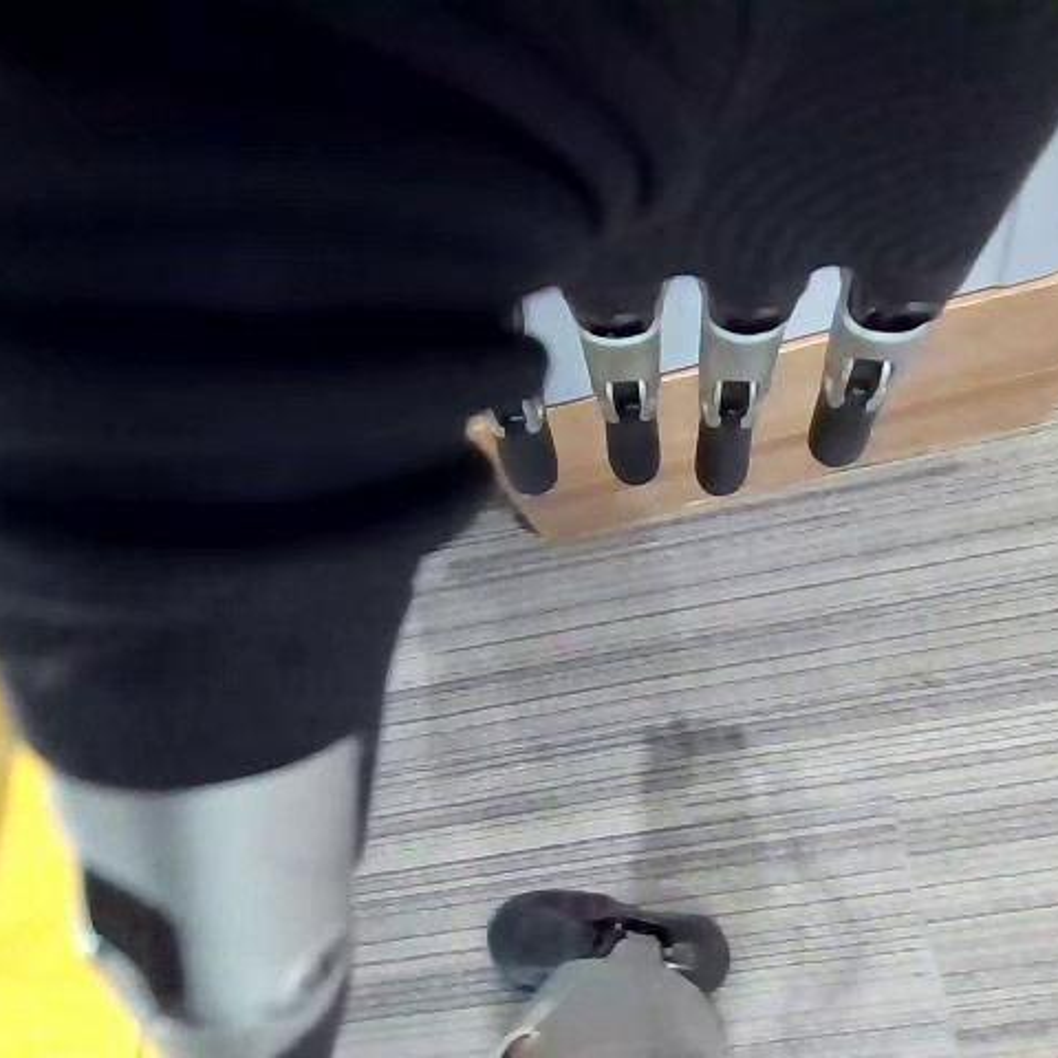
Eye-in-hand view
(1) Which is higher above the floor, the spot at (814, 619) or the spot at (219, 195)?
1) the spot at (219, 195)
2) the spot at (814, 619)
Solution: 1
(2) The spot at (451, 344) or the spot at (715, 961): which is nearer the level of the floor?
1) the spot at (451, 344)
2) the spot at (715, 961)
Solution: 2
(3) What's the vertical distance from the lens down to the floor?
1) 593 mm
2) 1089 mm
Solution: 1
